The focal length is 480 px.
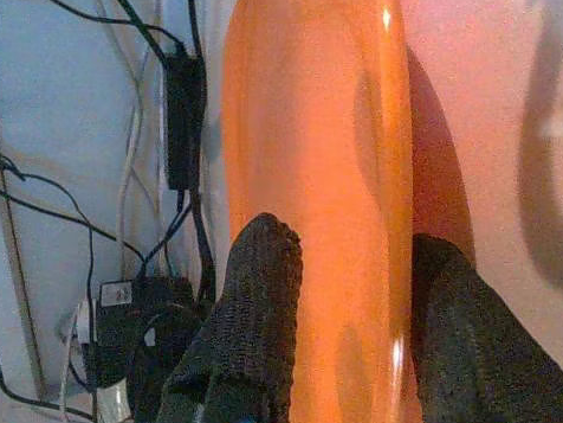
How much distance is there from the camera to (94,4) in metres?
0.46

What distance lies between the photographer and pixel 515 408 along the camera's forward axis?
0.190 ft

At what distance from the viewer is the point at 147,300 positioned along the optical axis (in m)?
0.57

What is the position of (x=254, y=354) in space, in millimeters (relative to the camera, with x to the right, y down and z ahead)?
(-4, 20, 65)

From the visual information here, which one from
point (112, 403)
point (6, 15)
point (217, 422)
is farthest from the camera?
point (112, 403)

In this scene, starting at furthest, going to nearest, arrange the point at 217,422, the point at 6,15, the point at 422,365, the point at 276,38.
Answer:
the point at 6,15, the point at 276,38, the point at 422,365, the point at 217,422

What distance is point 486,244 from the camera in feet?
0.31

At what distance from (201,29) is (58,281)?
365mm

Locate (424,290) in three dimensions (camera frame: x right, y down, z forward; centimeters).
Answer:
(2.5, 1.4, 8.2)

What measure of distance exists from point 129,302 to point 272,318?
0.53 m

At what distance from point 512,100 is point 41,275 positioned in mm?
622

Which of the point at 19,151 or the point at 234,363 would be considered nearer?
the point at 234,363

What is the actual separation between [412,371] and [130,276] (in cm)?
57.6

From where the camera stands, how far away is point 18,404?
26.71 inches

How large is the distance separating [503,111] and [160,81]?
461 mm

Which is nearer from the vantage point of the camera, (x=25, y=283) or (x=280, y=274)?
(x=280, y=274)

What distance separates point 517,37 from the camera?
8.9 cm

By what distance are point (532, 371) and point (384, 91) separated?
0.184ft

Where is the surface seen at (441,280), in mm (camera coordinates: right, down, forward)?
(28, 12, 81)

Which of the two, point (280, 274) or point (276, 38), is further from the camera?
point (276, 38)

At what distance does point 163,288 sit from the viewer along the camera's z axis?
1.913ft

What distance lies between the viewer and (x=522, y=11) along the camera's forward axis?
0.09m

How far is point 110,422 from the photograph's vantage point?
525mm
